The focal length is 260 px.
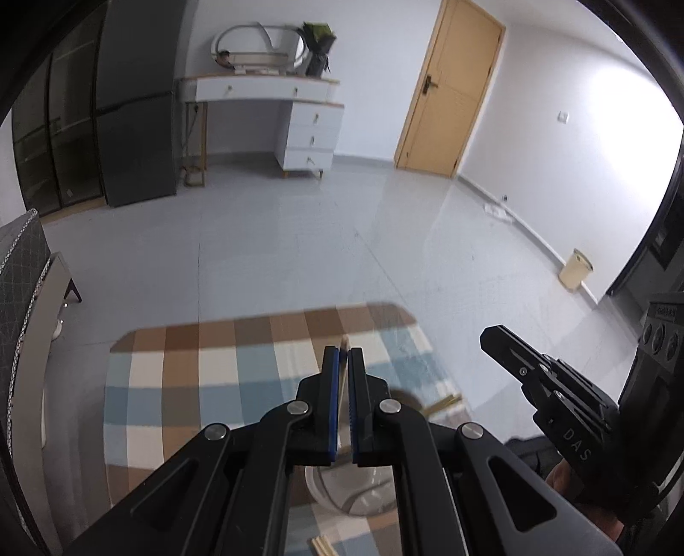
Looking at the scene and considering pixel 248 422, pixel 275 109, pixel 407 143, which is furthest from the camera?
pixel 407 143

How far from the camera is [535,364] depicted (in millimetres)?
120

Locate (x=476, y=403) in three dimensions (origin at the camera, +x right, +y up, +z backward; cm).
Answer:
(47.8, -39.5, -78.0)

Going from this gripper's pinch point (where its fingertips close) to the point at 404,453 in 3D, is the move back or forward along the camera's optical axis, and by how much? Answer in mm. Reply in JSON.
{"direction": "back", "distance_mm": 74}

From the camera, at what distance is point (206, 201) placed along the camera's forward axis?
1.28 meters

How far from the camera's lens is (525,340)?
1044 millimetres

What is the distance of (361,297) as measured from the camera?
1.02 meters

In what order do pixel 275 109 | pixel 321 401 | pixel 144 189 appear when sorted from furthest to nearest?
1. pixel 275 109
2. pixel 144 189
3. pixel 321 401

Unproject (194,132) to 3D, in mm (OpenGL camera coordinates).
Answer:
(-1025, 1115, -1388)

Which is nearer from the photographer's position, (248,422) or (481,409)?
(248,422)

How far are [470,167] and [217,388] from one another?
315.3cm

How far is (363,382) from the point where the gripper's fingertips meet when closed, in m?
0.04

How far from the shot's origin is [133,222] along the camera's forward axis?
1044mm

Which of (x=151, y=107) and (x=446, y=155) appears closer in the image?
(x=151, y=107)

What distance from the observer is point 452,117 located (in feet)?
6.84

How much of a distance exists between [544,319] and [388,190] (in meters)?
1.41

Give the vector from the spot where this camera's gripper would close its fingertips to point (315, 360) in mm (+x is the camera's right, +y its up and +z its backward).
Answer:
(-39, -73, -271)

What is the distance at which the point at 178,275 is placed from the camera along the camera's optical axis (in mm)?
889

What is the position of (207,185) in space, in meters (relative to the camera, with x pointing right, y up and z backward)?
(-0.837, 0.663, -1.407)

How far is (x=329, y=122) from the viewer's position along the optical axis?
4.592 feet

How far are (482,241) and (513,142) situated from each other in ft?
4.51

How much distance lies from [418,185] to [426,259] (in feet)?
3.85

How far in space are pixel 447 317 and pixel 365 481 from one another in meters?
0.95

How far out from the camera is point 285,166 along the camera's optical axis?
5.000ft

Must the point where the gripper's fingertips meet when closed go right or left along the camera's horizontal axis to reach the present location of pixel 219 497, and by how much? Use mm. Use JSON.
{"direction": "left", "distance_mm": 31}

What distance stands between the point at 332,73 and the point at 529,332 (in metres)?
2.14

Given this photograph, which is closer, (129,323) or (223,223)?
(129,323)
